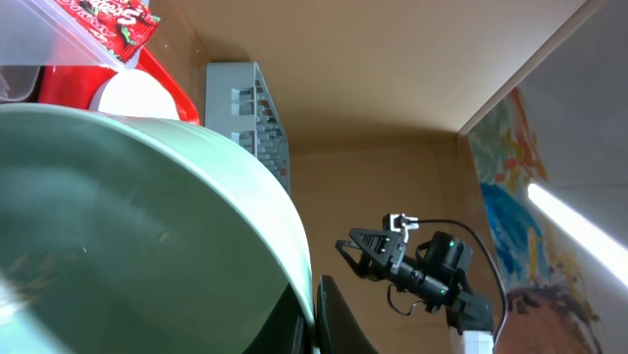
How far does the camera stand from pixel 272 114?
90.9cm

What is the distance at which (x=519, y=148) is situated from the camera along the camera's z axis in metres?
2.708

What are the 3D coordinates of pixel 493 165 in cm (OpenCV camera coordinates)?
(153.4, -10.7, 271.7)

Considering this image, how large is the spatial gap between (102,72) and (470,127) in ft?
3.447

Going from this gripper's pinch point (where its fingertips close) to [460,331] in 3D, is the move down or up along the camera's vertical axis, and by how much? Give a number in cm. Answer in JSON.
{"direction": "down", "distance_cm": 22.6}

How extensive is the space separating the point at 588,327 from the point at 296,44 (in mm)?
3029

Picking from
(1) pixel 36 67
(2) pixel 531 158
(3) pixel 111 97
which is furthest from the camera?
(2) pixel 531 158

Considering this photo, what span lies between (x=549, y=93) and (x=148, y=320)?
301.0 centimetres

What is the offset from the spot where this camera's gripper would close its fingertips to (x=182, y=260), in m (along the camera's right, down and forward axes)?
(-0.050, -0.002, 0.028)

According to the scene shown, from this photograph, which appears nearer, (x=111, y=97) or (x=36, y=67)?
(x=36, y=67)

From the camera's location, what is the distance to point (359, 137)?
3.656 ft

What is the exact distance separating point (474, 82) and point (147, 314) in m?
0.886

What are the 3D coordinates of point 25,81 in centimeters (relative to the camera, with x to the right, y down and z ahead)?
(-22.1, -7.4, 24.1)

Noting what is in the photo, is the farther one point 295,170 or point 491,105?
point 295,170

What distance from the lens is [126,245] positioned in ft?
0.399

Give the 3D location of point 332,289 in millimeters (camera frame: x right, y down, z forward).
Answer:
(4, 28, 81)

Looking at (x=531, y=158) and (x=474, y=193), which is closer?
(x=474, y=193)

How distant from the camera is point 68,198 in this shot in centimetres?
10.8

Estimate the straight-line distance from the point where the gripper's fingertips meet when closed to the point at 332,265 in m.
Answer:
1.010

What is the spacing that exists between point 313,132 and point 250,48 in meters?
0.437

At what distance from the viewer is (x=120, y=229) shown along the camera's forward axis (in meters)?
0.119

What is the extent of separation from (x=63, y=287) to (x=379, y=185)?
108.2 cm

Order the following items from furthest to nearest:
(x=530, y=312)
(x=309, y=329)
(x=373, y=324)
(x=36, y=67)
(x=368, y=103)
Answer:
(x=530, y=312), (x=373, y=324), (x=368, y=103), (x=36, y=67), (x=309, y=329)

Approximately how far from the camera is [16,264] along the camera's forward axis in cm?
10.7

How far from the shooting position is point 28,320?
0.110 meters

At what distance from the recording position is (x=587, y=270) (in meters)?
2.434

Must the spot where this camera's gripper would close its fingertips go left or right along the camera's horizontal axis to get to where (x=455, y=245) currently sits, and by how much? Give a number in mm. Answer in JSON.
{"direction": "right", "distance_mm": 255}
